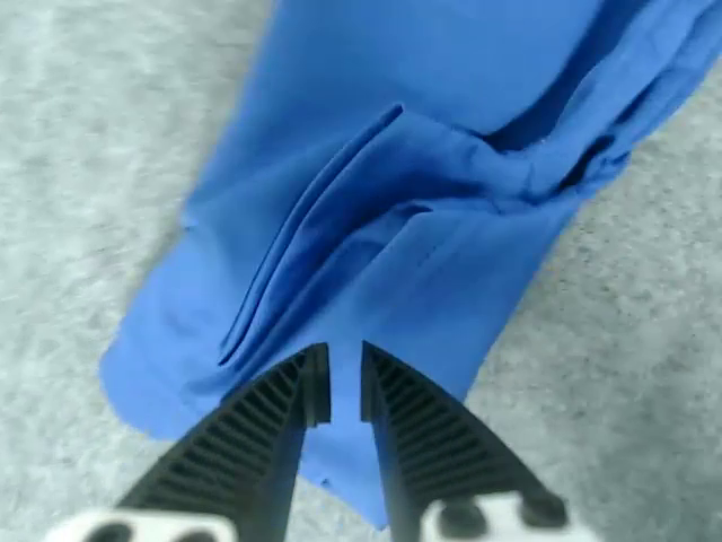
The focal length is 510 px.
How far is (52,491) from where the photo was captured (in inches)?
9.41

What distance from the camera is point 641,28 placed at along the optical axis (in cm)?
15.3

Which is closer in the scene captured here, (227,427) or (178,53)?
(227,427)

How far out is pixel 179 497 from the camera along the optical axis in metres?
0.08

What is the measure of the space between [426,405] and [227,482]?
0.136 ft

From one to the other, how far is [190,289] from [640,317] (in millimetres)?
154

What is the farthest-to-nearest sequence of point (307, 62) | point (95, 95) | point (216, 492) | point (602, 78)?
point (95, 95)
point (307, 62)
point (602, 78)
point (216, 492)

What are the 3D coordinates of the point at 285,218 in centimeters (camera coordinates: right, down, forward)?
(-2.3, -1.7, 16.1)

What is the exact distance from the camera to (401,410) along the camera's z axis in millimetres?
104

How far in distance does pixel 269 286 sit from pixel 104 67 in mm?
113

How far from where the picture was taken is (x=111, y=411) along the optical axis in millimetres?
225

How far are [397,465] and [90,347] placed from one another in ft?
0.59

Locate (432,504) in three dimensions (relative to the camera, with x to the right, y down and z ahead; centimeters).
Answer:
(1.2, 3.6, 8.0)

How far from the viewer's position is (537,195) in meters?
0.16

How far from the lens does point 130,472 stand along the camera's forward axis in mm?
229

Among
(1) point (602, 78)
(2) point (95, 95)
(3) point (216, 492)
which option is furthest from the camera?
(2) point (95, 95)

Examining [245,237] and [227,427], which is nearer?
[227,427]

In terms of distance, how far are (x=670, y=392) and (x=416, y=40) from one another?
0.15 m

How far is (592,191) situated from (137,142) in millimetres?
168

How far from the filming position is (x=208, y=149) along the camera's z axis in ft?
0.64

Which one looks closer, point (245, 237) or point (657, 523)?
point (245, 237)

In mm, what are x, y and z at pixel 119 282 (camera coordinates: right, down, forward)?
(-100, 5, 212)

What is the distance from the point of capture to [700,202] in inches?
6.54
